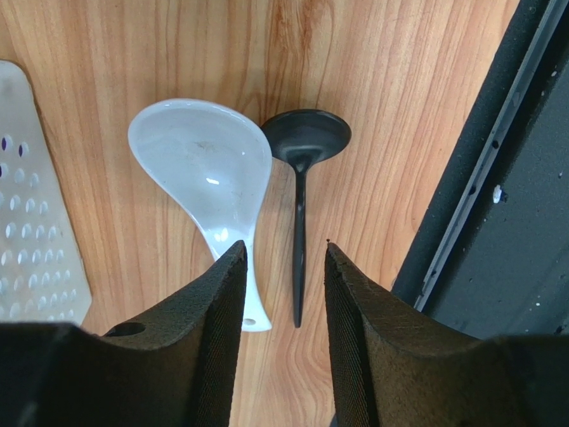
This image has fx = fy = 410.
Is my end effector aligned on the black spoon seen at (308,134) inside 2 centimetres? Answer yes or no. No
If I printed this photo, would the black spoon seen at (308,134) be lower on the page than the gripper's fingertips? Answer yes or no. No
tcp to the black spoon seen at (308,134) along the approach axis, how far 1.8 centimetres
